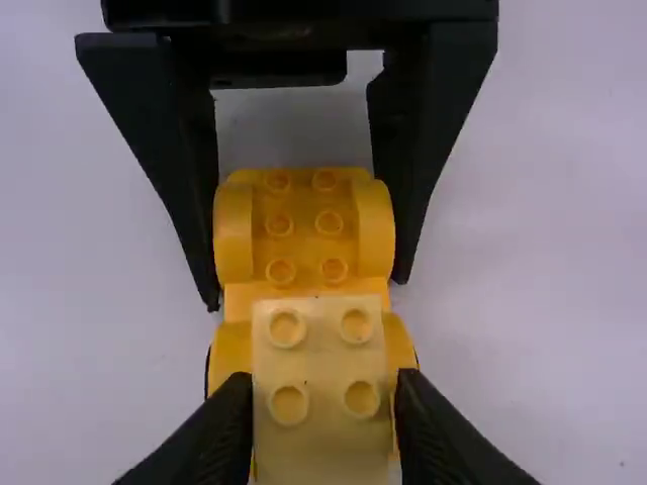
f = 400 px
Say which is nearer to the lens: the spot at pixel (237, 165) or the spot at pixel (370, 25). the spot at pixel (370, 25)
Quick check: how far is the spot at pixel (86, 213) from the spot at pixel (278, 47)? ~10.0cm
Measure how far the spot at pixel (158, 188) and the spot at pixel (370, 25) are from each other. ~6.8cm
Of the spot at pixel (86, 213) and the spot at pixel (97, 464), is the latter farther from the camera? Answer yes or no. no
Which is nearer to us in this shot, the spot at pixel (158, 188) or the spot at pixel (215, 190)? the spot at pixel (158, 188)
distance from camera to the spot at pixel (278, 47)? ~10.8cm
What's the length of the vector from the spot at pixel (215, 190) to the spot at pixel (97, 464)? ~9.2cm
